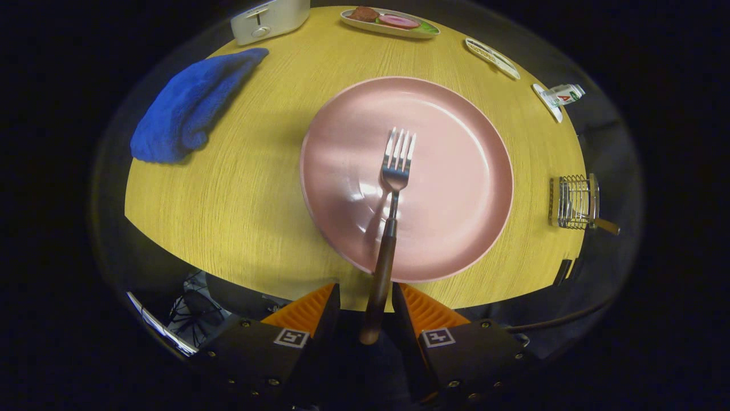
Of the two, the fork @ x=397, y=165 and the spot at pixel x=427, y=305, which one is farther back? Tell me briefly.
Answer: It would be the fork @ x=397, y=165.
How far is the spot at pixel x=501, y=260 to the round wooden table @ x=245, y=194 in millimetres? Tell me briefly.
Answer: Straight line: 318 millimeters.
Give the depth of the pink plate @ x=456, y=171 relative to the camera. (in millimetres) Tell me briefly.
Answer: Depth: 174 millimeters.
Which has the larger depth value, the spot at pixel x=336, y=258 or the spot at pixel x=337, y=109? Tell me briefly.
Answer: It's the spot at pixel x=336, y=258.
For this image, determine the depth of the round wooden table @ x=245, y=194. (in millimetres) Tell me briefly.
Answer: About 151 millimeters.
